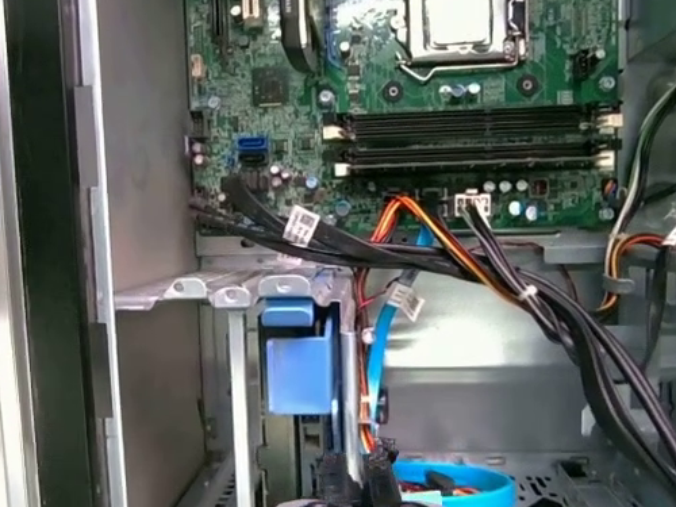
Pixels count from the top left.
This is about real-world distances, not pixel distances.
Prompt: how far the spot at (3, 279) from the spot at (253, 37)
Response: The spot at (3, 279) and the spot at (253, 37) are 23.2 cm apart.

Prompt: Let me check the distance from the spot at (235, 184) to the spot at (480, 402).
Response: The segment joining the spot at (235, 184) and the spot at (480, 402) has a length of 20.1 cm.

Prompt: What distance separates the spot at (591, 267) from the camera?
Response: The spot at (591, 267) sits 31.9 cm from the camera.

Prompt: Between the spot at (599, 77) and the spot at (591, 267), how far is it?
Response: The distance separating the spot at (591, 267) and the spot at (599, 77) is roughly 10.7 cm.

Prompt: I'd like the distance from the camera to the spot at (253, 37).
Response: Looking through the camera, the spot at (253, 37) is about 31.2 cm away.

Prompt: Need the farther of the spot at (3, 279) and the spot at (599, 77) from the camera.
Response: Of the two, the spot at (3, 279) and the spot at (599, 77), the farther is the spot at (3, 279).

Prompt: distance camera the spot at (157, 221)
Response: The spot at (157, 221) is at a depth of 26.6 cm.

